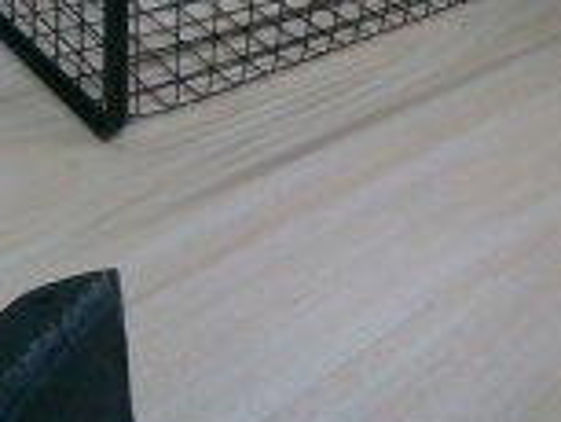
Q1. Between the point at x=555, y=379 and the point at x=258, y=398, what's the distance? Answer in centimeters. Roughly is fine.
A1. Just about 8 centimeters.

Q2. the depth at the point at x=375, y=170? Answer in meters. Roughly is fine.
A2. I'd estimate 0.25 meters.

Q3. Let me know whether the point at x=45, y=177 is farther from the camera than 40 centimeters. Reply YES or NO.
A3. NO

